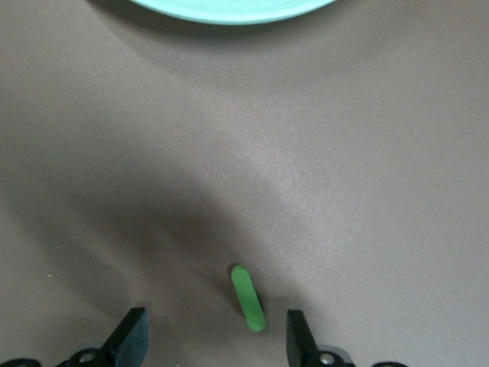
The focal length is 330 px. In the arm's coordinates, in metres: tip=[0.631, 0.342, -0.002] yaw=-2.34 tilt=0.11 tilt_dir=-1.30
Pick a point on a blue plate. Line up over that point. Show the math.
Blue plate: pixel (208, 16)
Where the gripper would land: (219, 322)
Offset right in the picture ≈ -0.003 m
Offset up in the picture ≈ 0.137 m
Picture right, in the arm's axes = (cos(yaw), sin(yaw)) = (cos(-2.34), sin(-2.34)) = (-0.696, -0.718)
Picture up, in the arm's axes = (-sin(yaw), cos(yaw)) = (0.718, -0.696)
Move = offset right * picture right + offset up * picture up = -0.003 * (-0.696, -0.718) + 0.137 * (0.718, -0.696) = (0.100, -0.093) m
New position = tip + move = (0.631, 0.342) + (0.100, -0.093) = (0.731, 0.249) m
Distance to move = sqrt(0.100^2 + (-0.093)^2) = 0.137 m
Lined up to begin with (within 0.02 m)? 0.137 >= 0.02, so no
